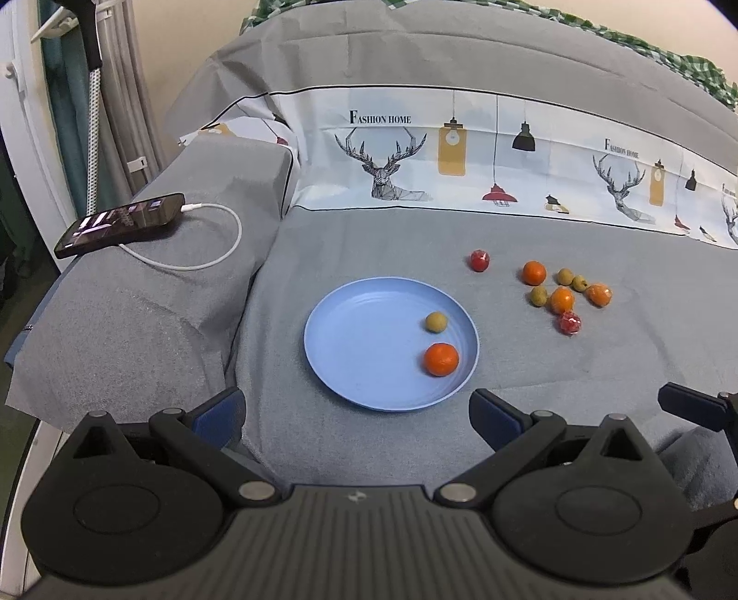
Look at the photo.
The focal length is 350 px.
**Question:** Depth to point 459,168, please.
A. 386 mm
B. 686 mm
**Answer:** B

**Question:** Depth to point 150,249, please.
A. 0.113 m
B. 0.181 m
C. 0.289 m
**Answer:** C

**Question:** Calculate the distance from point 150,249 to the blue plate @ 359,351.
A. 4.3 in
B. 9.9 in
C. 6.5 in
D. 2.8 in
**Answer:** B

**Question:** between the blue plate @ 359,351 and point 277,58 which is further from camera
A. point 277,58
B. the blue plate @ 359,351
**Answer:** A

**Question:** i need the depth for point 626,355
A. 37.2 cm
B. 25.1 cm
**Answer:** A

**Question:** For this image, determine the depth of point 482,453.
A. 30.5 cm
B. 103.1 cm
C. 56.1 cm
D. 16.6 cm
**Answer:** A

